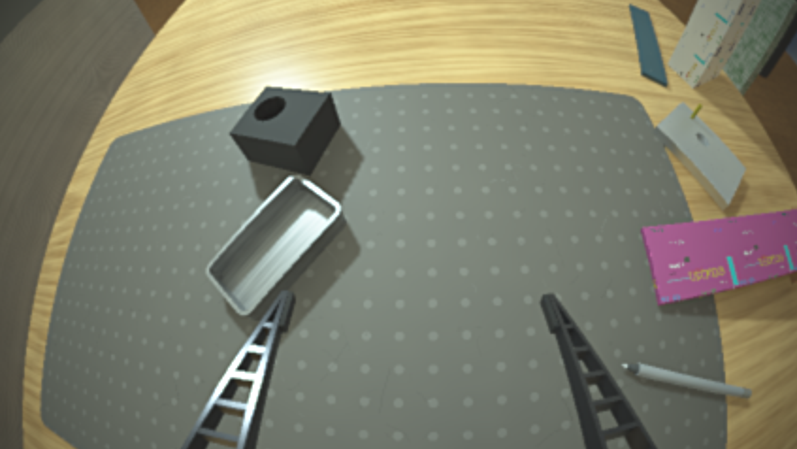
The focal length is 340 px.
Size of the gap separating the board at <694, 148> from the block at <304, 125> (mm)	265
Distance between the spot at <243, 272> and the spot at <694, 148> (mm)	368
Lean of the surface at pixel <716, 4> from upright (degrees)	0
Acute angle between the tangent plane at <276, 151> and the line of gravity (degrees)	1
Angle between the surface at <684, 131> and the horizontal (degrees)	0
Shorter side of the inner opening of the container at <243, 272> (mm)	42
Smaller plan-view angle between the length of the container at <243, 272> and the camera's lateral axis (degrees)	51
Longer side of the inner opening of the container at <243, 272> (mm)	83
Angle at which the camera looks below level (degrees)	63
